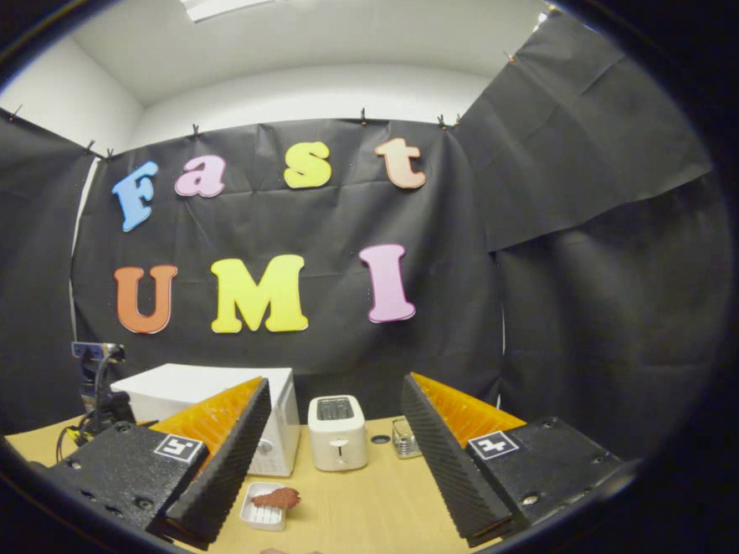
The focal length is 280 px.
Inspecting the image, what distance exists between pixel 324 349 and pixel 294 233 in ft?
1.64

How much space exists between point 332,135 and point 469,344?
1.17 meters

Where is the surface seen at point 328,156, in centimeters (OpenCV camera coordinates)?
(-15.9, -59.1, 105.1)

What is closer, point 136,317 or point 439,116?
point 136,317

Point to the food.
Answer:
(277, 498)

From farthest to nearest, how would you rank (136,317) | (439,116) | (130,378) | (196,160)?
(439,116) > (196,160) > (136,317) > (130,378)

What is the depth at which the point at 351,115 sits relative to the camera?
1.22 m

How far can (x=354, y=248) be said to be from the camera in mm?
994

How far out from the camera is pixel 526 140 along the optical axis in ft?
2.29

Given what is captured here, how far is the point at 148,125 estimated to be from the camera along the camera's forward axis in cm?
112.4

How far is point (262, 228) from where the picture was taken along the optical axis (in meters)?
0.95

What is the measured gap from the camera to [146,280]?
0.78 metres

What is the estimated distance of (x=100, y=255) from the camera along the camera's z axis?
68.0 cm

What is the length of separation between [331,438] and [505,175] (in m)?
1.09

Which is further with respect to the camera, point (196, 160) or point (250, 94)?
point (250, 94)

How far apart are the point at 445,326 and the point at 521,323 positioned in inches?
11.84

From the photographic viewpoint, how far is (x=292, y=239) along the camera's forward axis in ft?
3.18

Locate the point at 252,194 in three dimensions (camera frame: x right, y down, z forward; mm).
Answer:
(-462, -382, 965)
